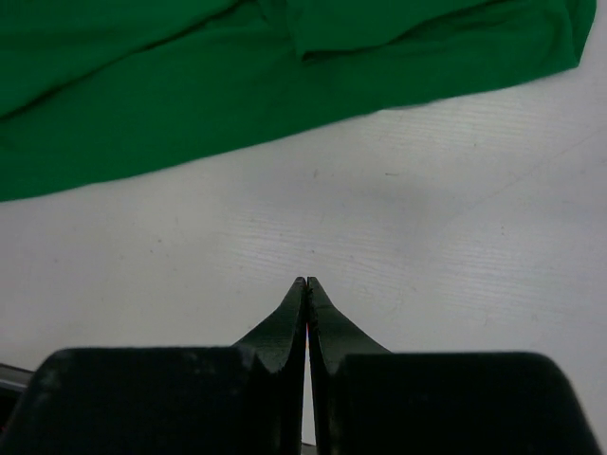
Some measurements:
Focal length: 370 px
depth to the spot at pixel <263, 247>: 34.0 cm
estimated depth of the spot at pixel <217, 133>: 32.1 cm
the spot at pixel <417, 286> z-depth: 31.4 cm
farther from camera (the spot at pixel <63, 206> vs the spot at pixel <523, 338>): The spot at pixel <63, 206>
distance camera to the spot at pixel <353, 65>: 28.6 cm
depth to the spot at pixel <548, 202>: 27.9 cm
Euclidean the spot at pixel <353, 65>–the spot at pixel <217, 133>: 12.6 cm
